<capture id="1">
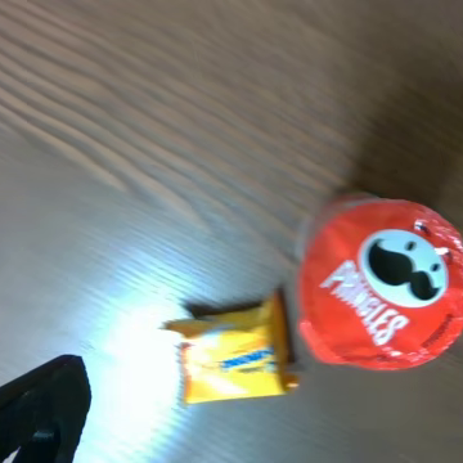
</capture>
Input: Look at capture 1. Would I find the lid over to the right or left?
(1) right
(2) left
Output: 1
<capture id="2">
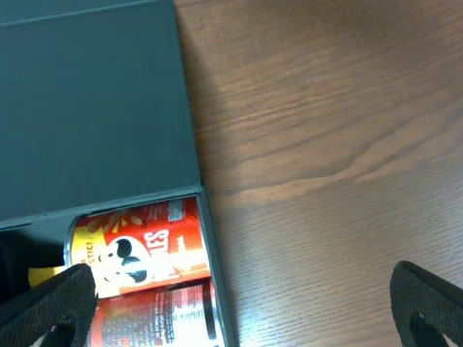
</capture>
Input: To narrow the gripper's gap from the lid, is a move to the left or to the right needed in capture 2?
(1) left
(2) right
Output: 1
